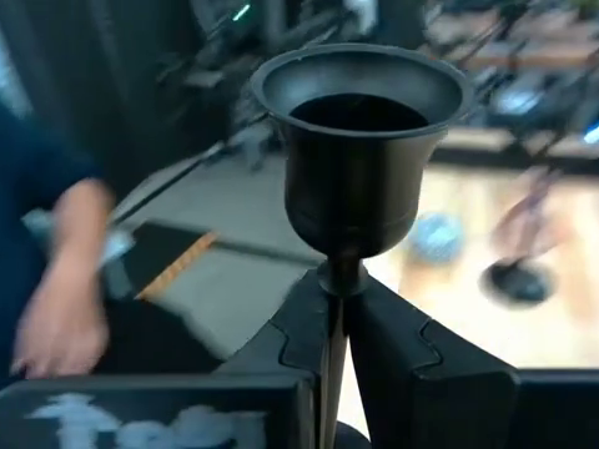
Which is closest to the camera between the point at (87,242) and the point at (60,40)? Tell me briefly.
Going with the point at (87,242).
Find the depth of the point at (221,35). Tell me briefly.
I'd estimate 2.54 metres.
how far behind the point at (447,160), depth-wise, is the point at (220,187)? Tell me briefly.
About 1.89 metres.
